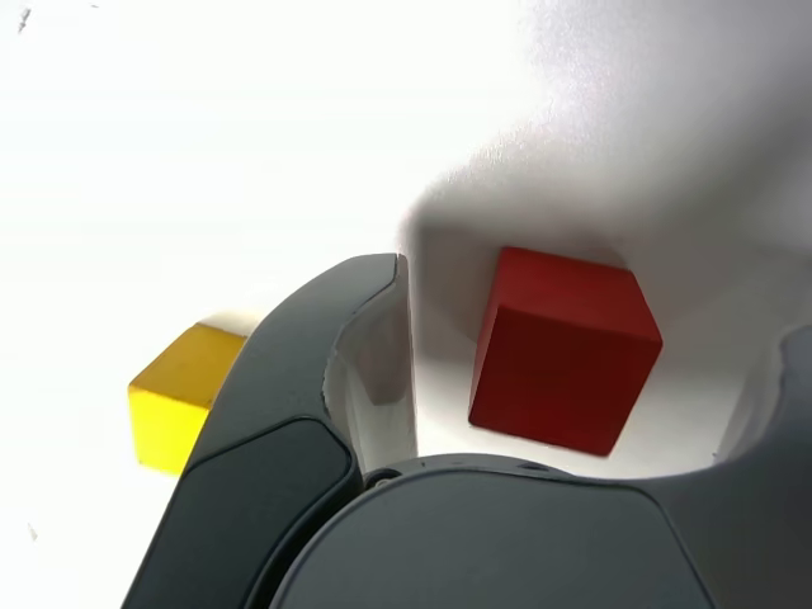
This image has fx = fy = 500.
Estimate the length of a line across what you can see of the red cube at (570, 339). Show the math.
Actual size: about 5.4 cm
Endpoints: (546, 441), (589, 262)
Size in pixels = sqrt((589 - 546)^2 + (441 - 262)^2) = 184 px
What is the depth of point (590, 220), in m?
0.14
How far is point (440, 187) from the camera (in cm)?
14.9
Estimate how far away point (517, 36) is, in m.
0.13
